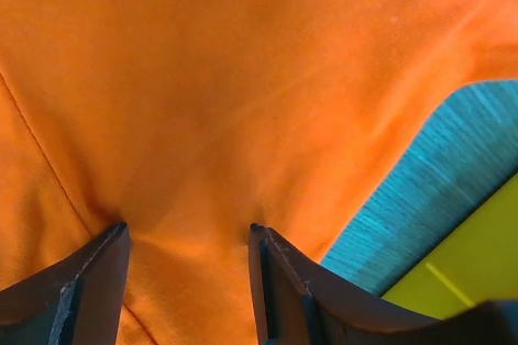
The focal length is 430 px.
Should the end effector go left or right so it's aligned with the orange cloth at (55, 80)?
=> Left, judging by the image.
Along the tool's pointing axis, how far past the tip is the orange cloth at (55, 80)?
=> Looks like 1.2 centimetres.
